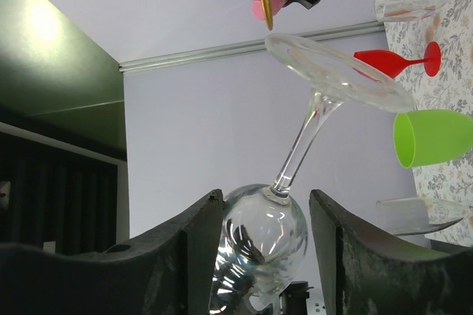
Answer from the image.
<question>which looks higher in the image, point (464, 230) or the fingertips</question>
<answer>In the image, the fingertips appear higher than point (464, 230).</answer>
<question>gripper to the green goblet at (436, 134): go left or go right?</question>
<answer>Right, judging by the image.</answer>
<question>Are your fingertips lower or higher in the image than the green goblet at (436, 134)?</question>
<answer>In the image, the fingertips appear lower than the green goblet at (436, 134).</answer>
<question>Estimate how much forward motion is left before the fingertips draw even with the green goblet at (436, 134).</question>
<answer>18.0cm or so.</answer>
